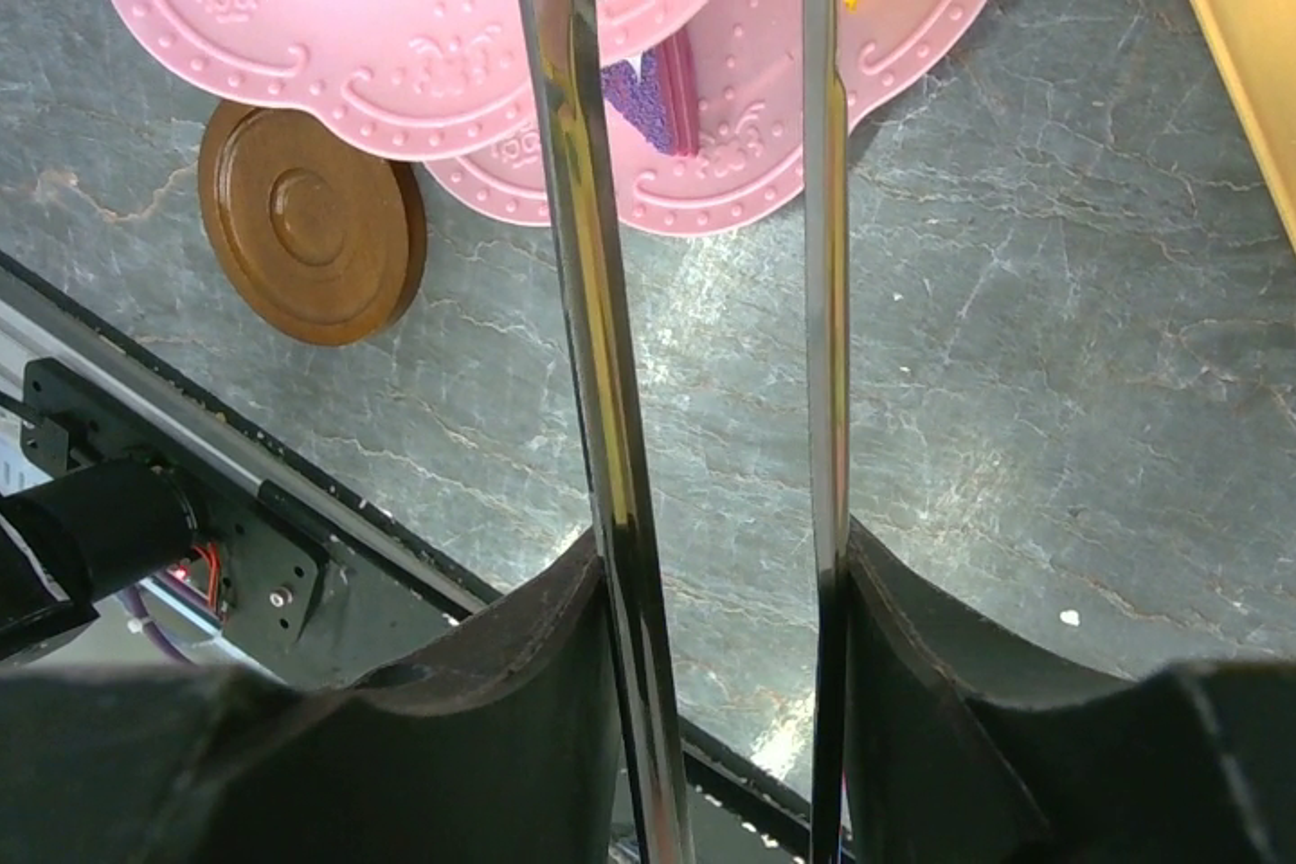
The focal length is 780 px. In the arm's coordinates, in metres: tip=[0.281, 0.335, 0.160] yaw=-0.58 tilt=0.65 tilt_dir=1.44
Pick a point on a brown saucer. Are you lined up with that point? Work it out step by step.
Brown saucer: pixel (310, 206)
Spot straight below the gripper: (858, 365)
Offset right in the image ≈ -0.231 m
Offset up in the image ≈ 0.058 m
Image right, in the arm's axes = (cos(yaw), sin(yaw)) = (cos(-0.58), sin(-0.58)) = (0.836, -0.548)
Image up, in the arm's axes = (-sin(yaw), cos(yaw)) = (0.548, 0.836)
Move = offset right * image right + offset up * image up = -0.231 * (0.836, -0.548) + 0.058 * (0.548, 0.836) = (-0.161, 0.175) m
Goal = tip + move = (0.281, 0.335) + (-0.161, 0.175) = (0.120, 0.510) m
Distance to move = sqrt((-0.161)^2 + 0.175^2) = 0.238 m
Lined up (within 0.02 m)? 0.238 >= 0.02, so no
